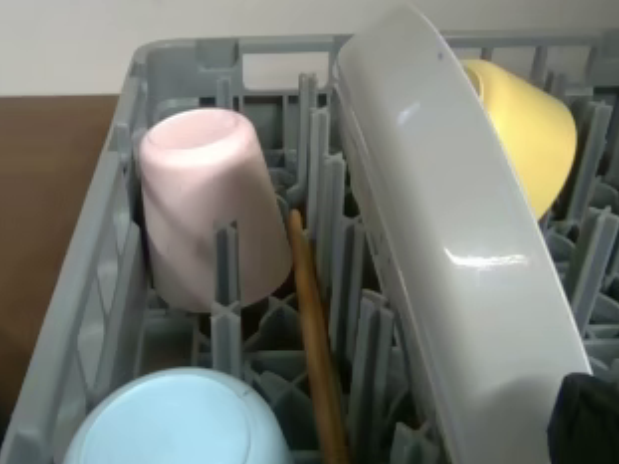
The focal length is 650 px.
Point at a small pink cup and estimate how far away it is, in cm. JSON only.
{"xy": [207, 180], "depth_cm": 29.8}
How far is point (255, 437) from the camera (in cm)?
16.2
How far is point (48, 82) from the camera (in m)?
0.627
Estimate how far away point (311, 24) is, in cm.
59.9
